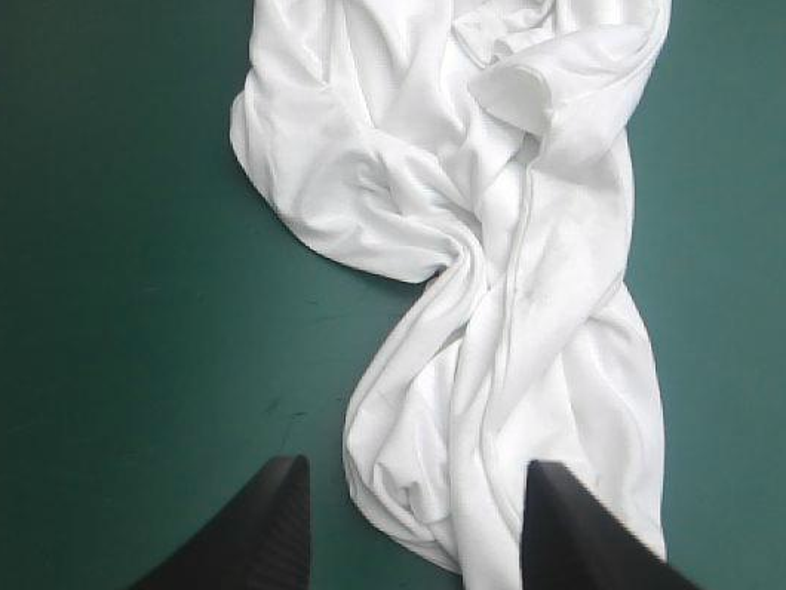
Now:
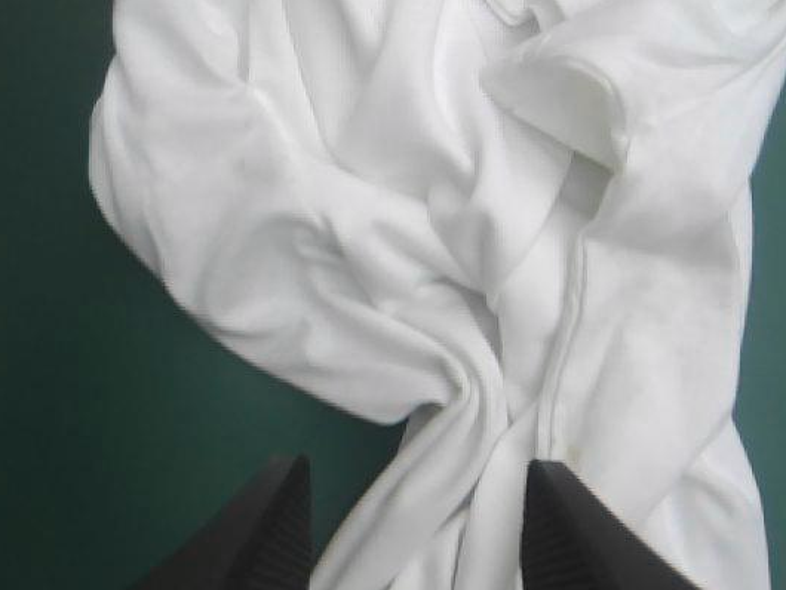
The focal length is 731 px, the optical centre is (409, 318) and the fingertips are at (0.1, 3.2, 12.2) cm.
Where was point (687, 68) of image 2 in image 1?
[585, 75]
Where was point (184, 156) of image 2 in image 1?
[292, 122]
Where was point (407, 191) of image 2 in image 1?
[424, 147]
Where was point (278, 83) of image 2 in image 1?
[346, 88]
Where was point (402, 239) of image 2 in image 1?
[422, 168]
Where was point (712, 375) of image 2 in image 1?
[611, 255]
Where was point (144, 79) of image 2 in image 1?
[270, 80]
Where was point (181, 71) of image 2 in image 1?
[292, 77]
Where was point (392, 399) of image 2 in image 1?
[416, 265]
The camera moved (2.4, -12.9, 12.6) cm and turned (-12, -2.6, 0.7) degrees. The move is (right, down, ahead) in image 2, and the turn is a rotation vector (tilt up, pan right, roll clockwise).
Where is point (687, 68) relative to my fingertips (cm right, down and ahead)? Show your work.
Match in image 1: (585, 75)
Lens distortion: small
With the camera's turn undone = (585, 75) rotated by (12, 2.6, -0.7) degrees = (636, -118)
Parallax in y = -118 - 68 = -186 px
Pixels from centre = -118 - 318 = -436 px
Depth = (focal length * move down - pixels from centre * move ahead) / parallax = (731 * (-12.9) - (-436) * 12.6) / (-186) = (-9429.9 - (-5493.6)) / (-186) = -3936.3 / (-186) = 21.2 cm
Right of the camera = (x - centre x) * depth / focal length = (687 - 409) * 21.2 / 731 = 8.1 cm
Down from the camera = (y - centre y) * depth / focal length = (68 - 318) * 21.2 / 731 = -7.3 cm
From the fingertips = (right, down, depth) - fingertips = (8.1, -7.3, 21.2) - (0.1, 3.2, 12.2) = (8.0, -10.5, 9.0) cm
Between the fingers? no
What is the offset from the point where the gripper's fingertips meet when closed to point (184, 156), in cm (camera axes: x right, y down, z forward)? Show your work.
Match in image 1: (292, 122)
Lens distortion: small
With the camera's turn undone = (292, 122) rotated by (12, 2.6, -0.7) degrees = (314, -51)
Parallax in y = -51 - 156 = -207 px
Pixels from centre = -51 - 318 = -369 px
Depth = (focal length * move down - pixels from centre * move ahead) / parallax = (731 * (-12.9) - (-369) * 12.6) / (-207) = (-9429.9 - (-4649.4)) / (-207) = -4780.5 / (-207) = 23.1 cm
Right of the camera = (x - centre x) * depth / focal length = (184 - 409) * 23.1 / 731 = -7.1 cm
Down from the camera = (y - centre y) * depth / focal length = (156 - 318) * 23.1 / 731 = -5.1 cm
From the fingertips = (right, down, depth) - fingertips = (-7.1, -5.1, 23.1) - (0.1, 3.2, 12.2) = (-7.2, -8.3, 10.9) cm
Between the fingers? no
